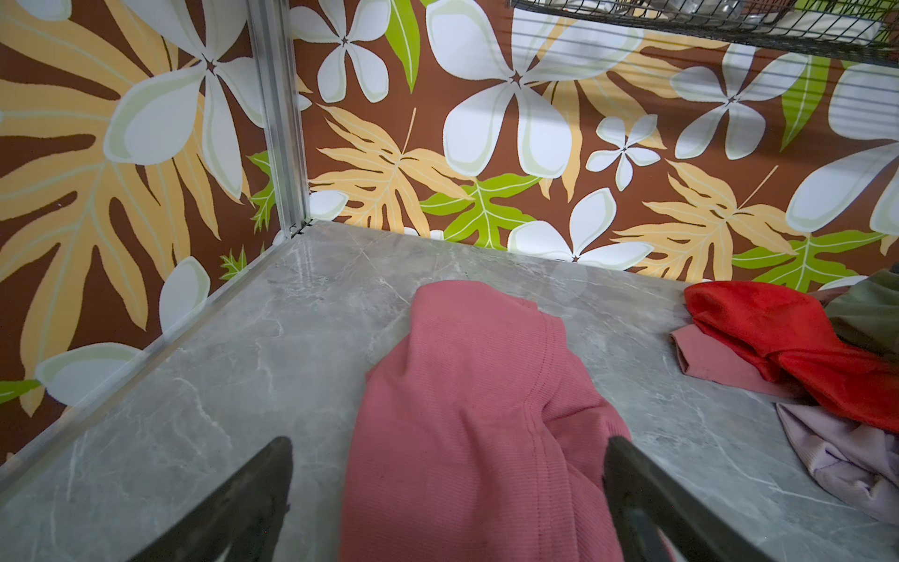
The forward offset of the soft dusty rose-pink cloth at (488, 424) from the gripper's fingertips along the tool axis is 8.8 cm.
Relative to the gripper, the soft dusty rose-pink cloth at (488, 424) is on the right.
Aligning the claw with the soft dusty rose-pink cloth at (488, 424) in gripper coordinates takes 3.0 cm right and 9.1 cm down.
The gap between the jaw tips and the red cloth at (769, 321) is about 40.8 cm.
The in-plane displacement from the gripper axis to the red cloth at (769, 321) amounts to 33.8 cm right and 9.6 cm down.
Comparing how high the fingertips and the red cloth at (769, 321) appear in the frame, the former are lower.
